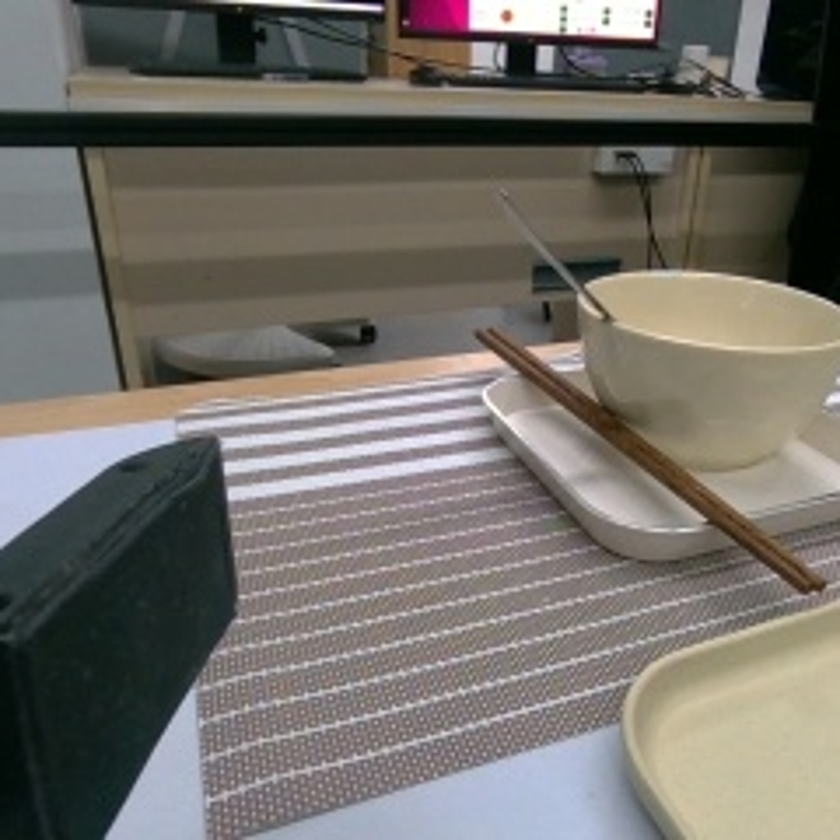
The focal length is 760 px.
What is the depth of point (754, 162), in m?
1.684
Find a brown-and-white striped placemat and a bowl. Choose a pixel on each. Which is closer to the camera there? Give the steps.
Brown-and-white striped placemat: pixel (446, 635), depth ≈ 23.6 cm
Bowl: pixel (715, 358), depth ≈ 28.5 cm
Comparison: 23.6 < 28.5
Closer: brown-and-white striped placemat
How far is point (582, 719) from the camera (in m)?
0.207
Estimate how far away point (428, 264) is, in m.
1.485
